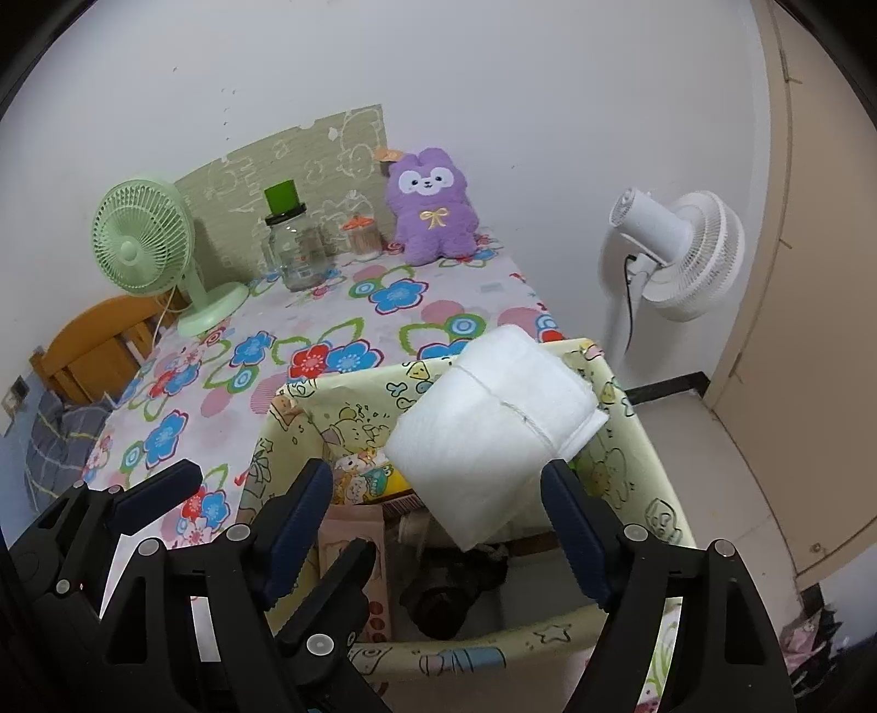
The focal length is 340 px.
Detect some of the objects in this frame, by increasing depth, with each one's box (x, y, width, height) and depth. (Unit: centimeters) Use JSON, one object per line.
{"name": "white folded cloth", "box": [385, 325, 223, 226], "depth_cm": 12.9}
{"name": "black plastic object", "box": [400, 549, 108, 91], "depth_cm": 13.1}
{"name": "pink box", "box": [318, 505, 73, 137], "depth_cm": 17.1}
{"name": "white electric fan", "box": [610, 188, 135, 146], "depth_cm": 45.0}
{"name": "purple plush toy", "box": [386, 148, 92, 117], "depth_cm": 47.8}
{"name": "glass jar", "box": [263, 203, 66, 88], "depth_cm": 47.9}
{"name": "small orange-lidded jar", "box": [342, 215, 41, 46], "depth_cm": 54.1}

